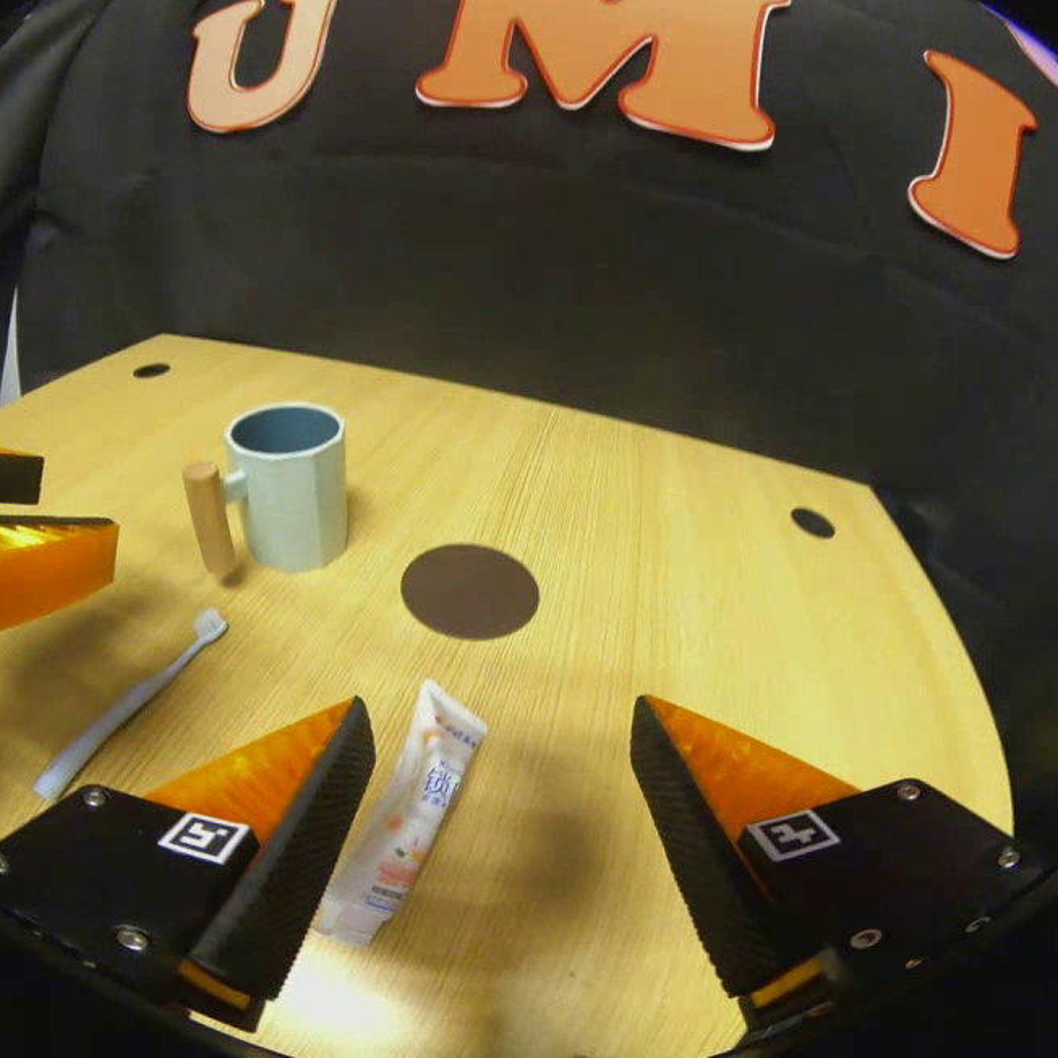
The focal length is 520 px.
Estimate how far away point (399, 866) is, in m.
0.152
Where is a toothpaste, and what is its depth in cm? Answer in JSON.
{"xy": [407, 814], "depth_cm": 17.3}
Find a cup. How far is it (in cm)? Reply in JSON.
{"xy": [285, 483], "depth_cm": 27.5}
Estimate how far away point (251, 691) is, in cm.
23.5
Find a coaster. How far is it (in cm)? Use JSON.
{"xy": [470, 592], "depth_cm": 32.2}
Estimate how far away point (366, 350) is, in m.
0.625
